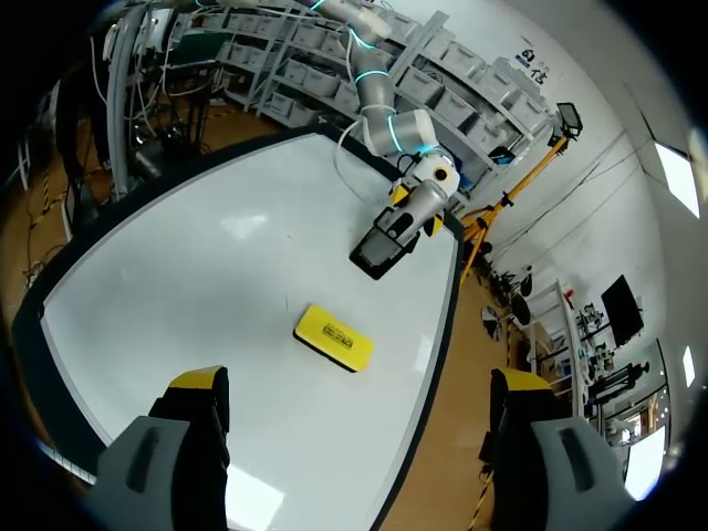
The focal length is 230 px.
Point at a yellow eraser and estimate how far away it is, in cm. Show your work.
Pixel: (325, 334)
Endpoints: (302, 319), (369, 361)
Span in pixels = √((369 − 302)² + (361 − 319)²) = 79 px
Real span ≈ 10.8 cm
Distance = focal length × real span ÷ span in pixels = 230 × 10.8 ÷ 79 = 31.4 cm
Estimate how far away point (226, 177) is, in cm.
39.1
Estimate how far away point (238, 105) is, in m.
2.022
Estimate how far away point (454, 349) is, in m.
1.551
